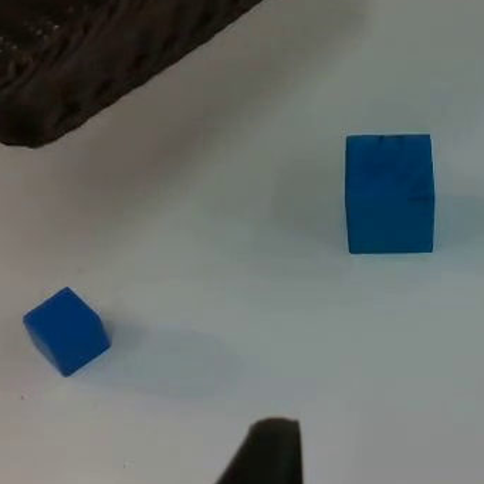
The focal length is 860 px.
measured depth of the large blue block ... 0.468 m.
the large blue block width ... 0.048 m.
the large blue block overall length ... 0.068 m.
